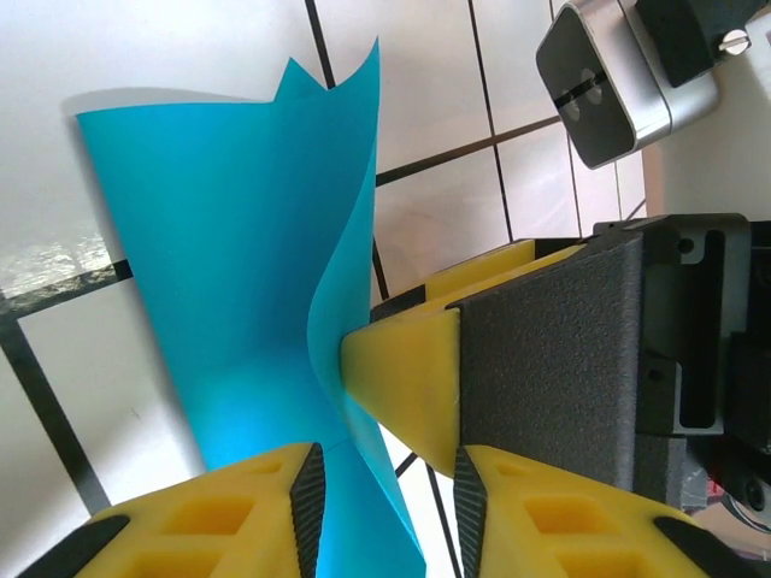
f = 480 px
end-effector offset to the paper at x=229, y=265	left 40 mm / up 25 mm / forward 41 mm
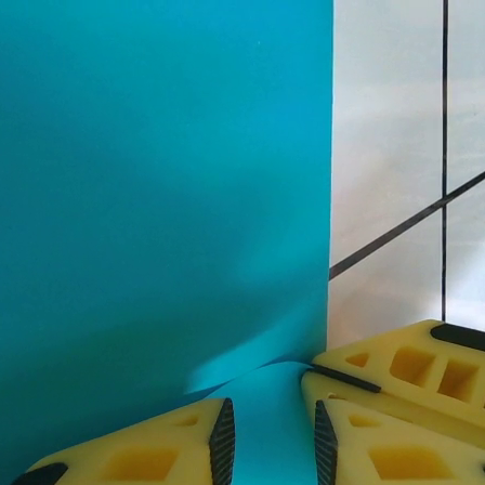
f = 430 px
end-effector offset to the sheet at x=119, y=195	left 29 mm / up 48 mm / forward 7 mm
